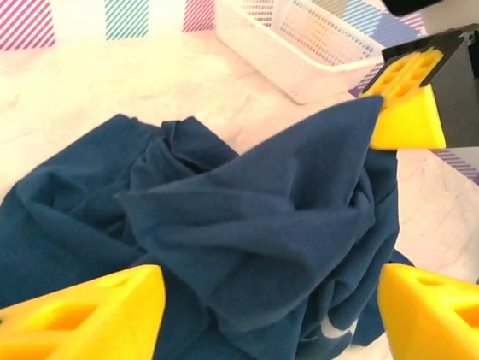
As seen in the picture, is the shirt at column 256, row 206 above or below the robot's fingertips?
Above.
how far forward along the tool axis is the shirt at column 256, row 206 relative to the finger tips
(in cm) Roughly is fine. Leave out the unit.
8
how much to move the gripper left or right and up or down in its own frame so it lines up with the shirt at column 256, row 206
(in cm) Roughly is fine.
1 left / 3 down
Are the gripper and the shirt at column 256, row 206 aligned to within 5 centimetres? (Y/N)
Y.
